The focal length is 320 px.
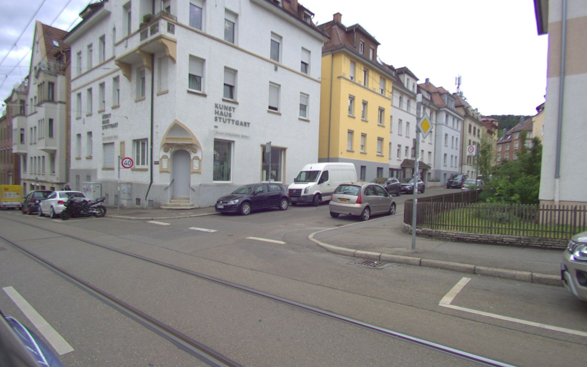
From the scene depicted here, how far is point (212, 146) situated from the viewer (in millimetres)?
17458

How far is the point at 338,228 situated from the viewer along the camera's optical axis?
11376mm

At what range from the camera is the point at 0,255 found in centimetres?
703

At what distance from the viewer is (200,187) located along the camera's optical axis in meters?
17.0

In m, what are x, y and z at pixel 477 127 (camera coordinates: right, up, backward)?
(36.74, 10.84, -64.56)

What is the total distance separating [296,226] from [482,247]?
592cm

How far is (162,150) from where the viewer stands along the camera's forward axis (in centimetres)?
1674

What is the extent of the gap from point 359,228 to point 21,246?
9.71 metres

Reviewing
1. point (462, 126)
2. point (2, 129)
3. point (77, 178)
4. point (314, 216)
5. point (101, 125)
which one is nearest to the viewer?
point (314, 216)

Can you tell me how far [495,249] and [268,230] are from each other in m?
6.41

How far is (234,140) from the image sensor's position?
18.6 meters

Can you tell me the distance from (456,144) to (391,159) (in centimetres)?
2409

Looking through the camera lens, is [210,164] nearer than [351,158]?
Yes

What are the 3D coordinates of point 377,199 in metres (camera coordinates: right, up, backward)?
(3.49, -0.65, -13.24)

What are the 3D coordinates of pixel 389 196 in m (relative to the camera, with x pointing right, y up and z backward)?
(4.20, -0.55, -14.08)

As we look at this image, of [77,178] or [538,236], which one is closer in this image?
[538,236]

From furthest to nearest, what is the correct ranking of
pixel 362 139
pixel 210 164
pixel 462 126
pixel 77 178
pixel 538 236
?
pixel 462 126 → pixel 362 139 → pixel 77 178 → pixel 210 164 → pixel 538 236

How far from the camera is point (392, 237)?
874 centimetres

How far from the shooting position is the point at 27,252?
24.4 feet

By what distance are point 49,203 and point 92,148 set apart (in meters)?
8.91

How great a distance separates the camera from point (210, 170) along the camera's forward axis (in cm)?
1743

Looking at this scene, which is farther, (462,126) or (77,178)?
(462,126)

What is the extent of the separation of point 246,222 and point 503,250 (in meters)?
8.61
